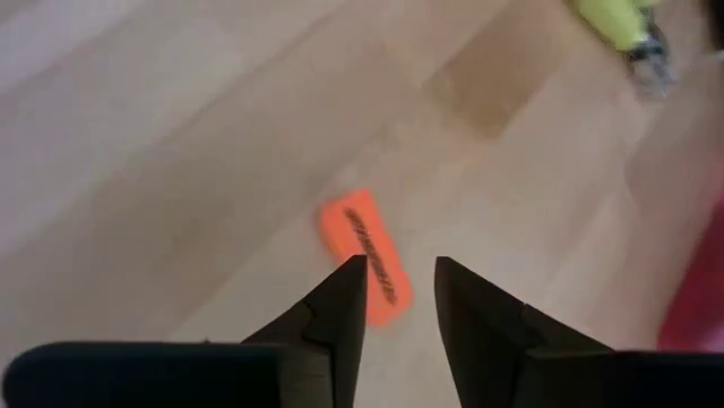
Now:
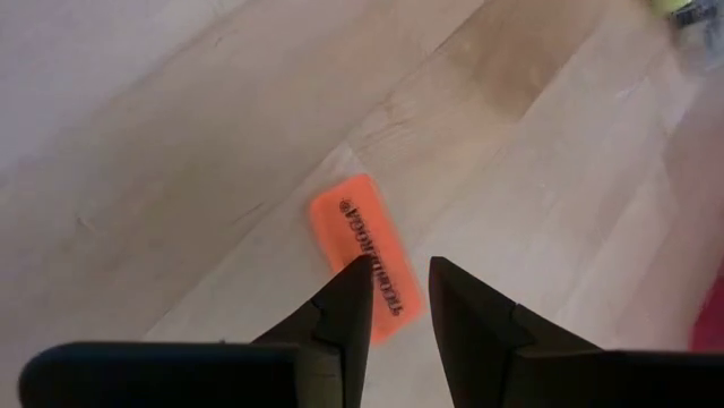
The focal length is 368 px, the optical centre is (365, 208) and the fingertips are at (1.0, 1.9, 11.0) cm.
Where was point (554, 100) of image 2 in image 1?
[525, 126]
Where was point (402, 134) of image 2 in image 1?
[395, 157]
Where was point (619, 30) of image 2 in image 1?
[579, 65]
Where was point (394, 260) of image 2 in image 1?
[390, 258]
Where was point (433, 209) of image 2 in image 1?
[424, 215]
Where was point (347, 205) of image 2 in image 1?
[351, 213]
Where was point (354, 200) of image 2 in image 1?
[357, 209]
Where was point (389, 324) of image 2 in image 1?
[385, 313]
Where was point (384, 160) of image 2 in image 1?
[381, 177]
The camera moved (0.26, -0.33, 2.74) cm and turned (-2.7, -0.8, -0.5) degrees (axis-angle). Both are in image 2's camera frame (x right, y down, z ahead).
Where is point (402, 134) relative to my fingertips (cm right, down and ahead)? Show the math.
Same point in image 1: (395, 157)
Lens distortion: small
With the camera's turn undone = (395, 157) rotated by (2.7, 0.8, 0.5) degrees = (401, 139)
Shift in y = 139 - 134 = 5 px, too small to triangulate
Estimated depth ≈ 13.1 cm
Right of the camera = (x - centre x) × depth / focal length = (402 - 365) × 13.1 / 368 = 1.3 cm
Down from the camera = (y - centre y) × depth / focal length = (134 - 208) × 13.1 / 368 = -2.6 cm
Offset = (right, down, depth) - fingertips = (1.3, -2.6, 13.1) - (1.0, 1.9, 11.0) = (0.3, -4.5, 2.1) cm
Would closing now pinch that exact spot? no
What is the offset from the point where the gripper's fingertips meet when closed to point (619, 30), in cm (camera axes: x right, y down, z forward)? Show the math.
Same point in image 1: (579, 65)
Lens distortion: small
With the camera's turn undone = (579, 65) rotated by (2.7, 0.8, 0.5) degrees = (592, 45)
Shift in x = 592 - 619 = -27 px
Pixels from centre = 592 - 365 = 227 px
Depth = (focal length × move right - pixels from centre × move ahead) / shift = (368 × 0.26 - 227 × 2.74) / (-27) = (95.68 - 621.98) / (-27) = -526.3 / (-27) = 19.5 cm
Right of the camera ≈ 13.7 cm
Down from the camera ≈ -9.6 cm
Offset = (right, down, depth) - fingertips = (13.7, -9.6, 19.5) - (1.0, 1.9, 11.0) = (12.7, -11.5, 8.5) cm
Would closing now pinch that exact spot? no
